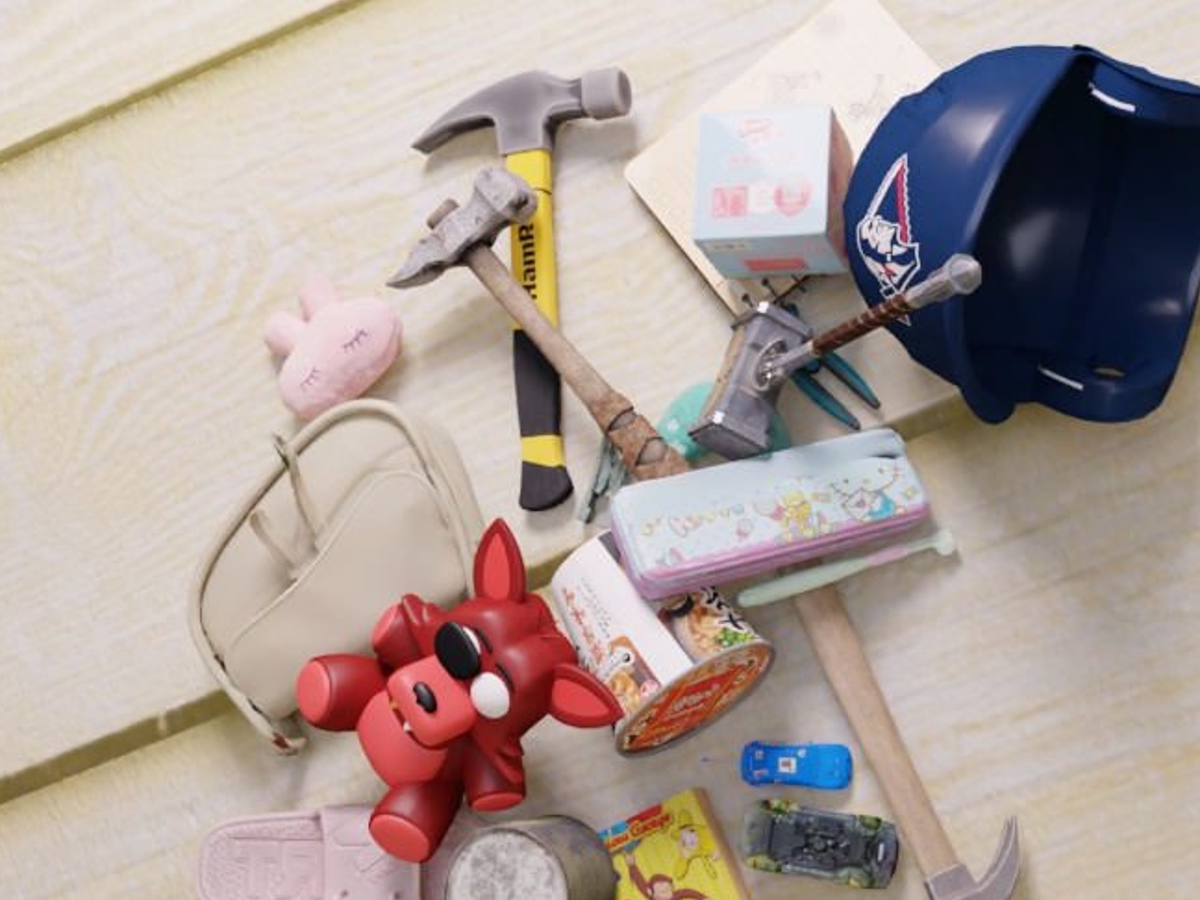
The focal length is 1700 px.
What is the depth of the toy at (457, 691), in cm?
111.8
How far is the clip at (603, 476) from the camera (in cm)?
121.0
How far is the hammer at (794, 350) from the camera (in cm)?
102.9
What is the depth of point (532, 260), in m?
1.221
